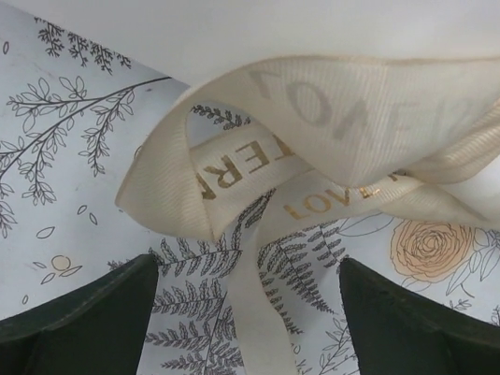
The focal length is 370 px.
1. Need the left-right offset of the cream ribbon wrt the fingertips. Use mm.
The sideways correction needed to align the end effector with the cream ribbon is 20 mm to the right.
